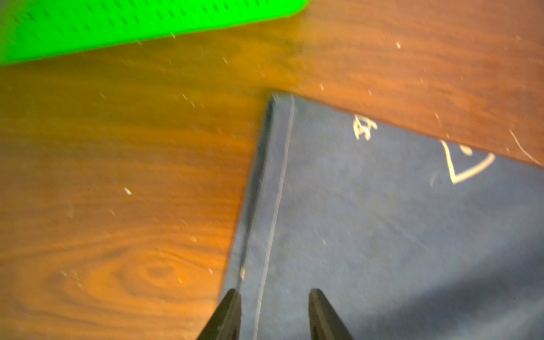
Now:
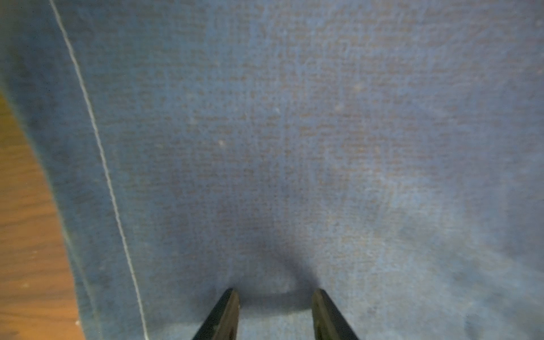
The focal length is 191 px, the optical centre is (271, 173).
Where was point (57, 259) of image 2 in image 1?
[210, 221]
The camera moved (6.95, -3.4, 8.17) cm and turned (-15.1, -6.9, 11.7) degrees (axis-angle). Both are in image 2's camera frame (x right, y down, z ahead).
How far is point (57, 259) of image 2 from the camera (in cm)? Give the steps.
In image 1: (210, 221)
Lens distortion: small, but non-square pixels can throw off triangulation
Depth by eye ~ 8.5 cm
